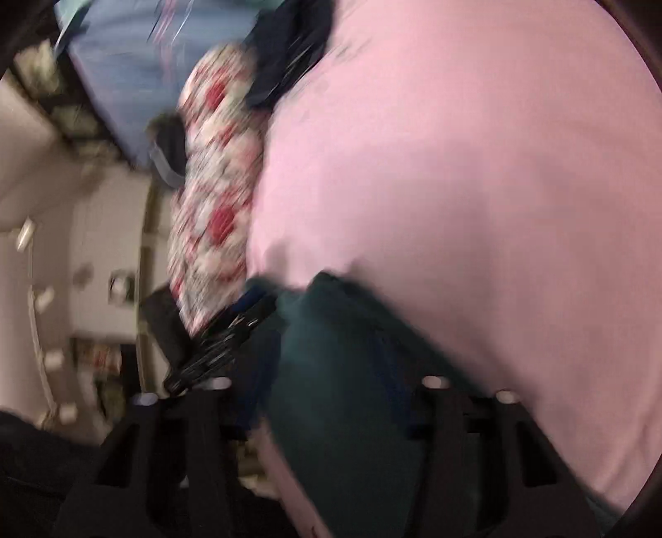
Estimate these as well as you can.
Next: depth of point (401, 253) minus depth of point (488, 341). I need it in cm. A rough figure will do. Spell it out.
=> five centimetres
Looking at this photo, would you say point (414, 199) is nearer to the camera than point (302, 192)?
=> yep
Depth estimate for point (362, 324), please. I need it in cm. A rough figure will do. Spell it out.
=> fourteen centimetres
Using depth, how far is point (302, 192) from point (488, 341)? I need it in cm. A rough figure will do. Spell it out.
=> twenty-three centimetres
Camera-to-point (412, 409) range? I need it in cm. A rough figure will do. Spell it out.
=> seven centimetres
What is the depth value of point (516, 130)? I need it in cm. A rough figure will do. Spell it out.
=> seven centimetres
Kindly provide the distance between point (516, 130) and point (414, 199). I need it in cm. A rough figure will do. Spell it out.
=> six centimetres
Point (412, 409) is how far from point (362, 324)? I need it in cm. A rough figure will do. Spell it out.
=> seven centimetres
